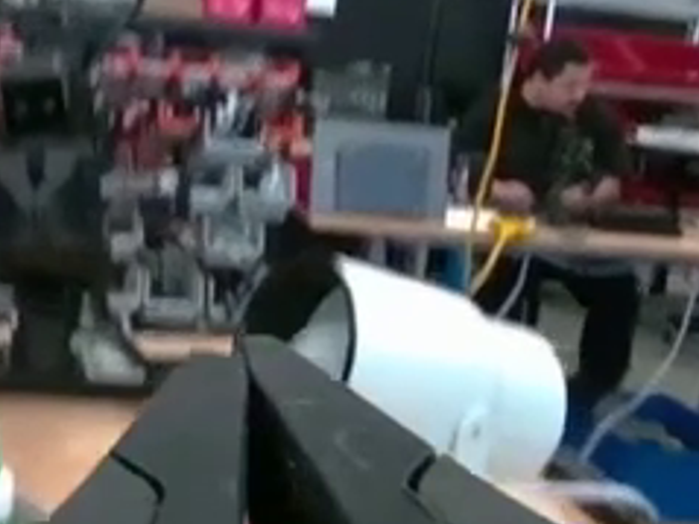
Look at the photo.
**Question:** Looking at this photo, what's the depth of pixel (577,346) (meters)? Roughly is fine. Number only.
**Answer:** 3.4

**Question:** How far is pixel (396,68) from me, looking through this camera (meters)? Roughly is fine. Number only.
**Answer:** 4.9

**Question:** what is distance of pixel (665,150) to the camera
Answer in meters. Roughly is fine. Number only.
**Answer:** 3.9

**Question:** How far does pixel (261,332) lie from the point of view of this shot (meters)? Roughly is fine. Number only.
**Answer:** 0.5

